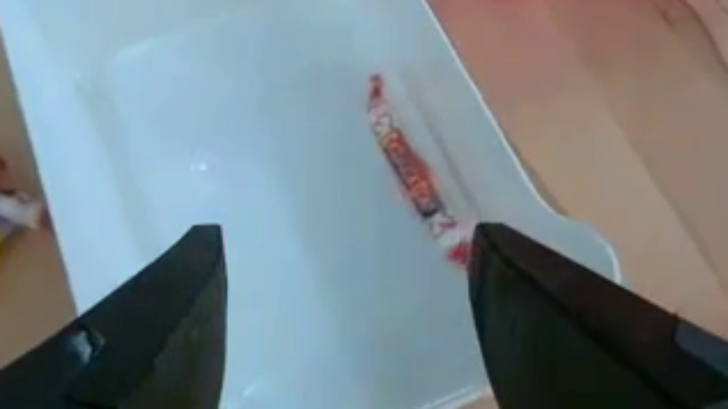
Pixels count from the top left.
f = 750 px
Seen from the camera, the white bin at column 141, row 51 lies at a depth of 0.308 metres.
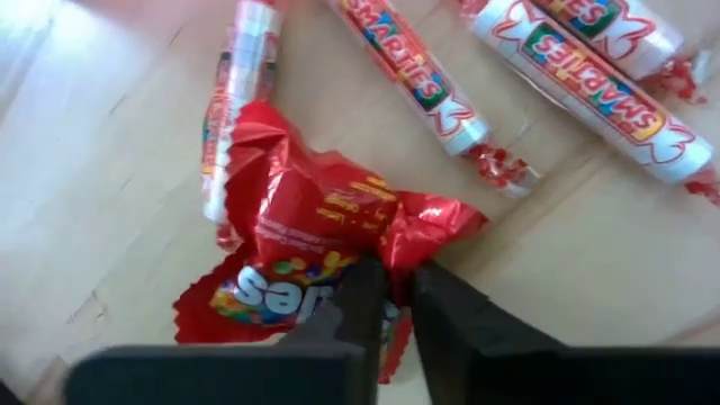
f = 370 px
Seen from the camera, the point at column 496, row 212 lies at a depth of 0.102 metres.
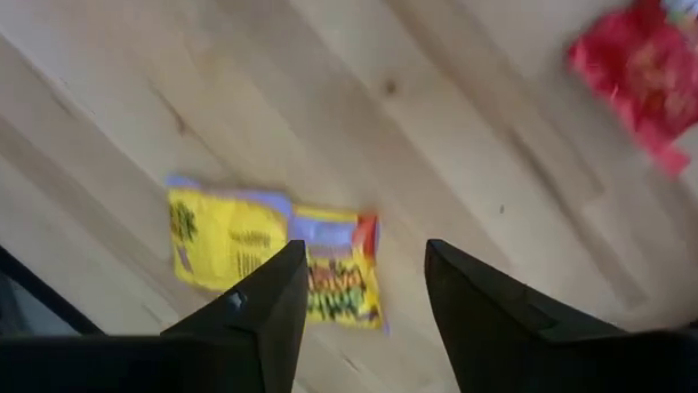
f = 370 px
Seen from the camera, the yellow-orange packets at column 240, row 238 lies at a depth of 0.216 metres.
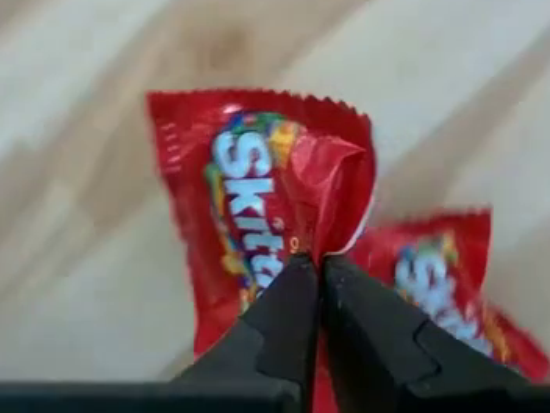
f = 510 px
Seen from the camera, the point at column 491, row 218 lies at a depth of 0.166 metres.
